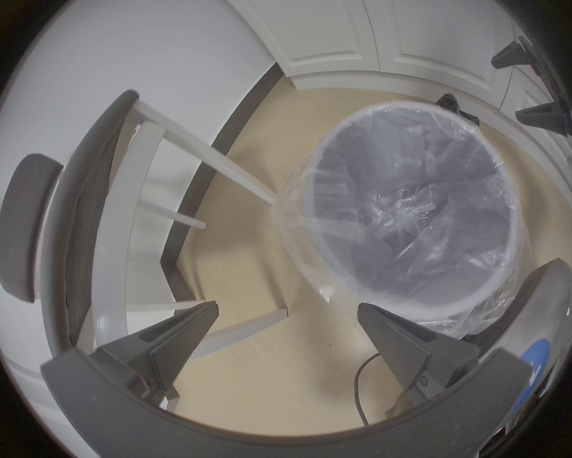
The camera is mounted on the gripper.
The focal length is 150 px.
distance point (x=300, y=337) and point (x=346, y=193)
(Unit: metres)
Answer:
0.367 metres
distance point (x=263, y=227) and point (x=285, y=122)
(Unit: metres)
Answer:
0.445 metres
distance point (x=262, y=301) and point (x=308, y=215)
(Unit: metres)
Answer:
0.366 metres
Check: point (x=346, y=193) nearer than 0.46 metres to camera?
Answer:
yes
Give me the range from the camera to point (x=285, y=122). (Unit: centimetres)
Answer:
55.4 centimetres
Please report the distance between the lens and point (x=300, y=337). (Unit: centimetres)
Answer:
35.0 centimetres
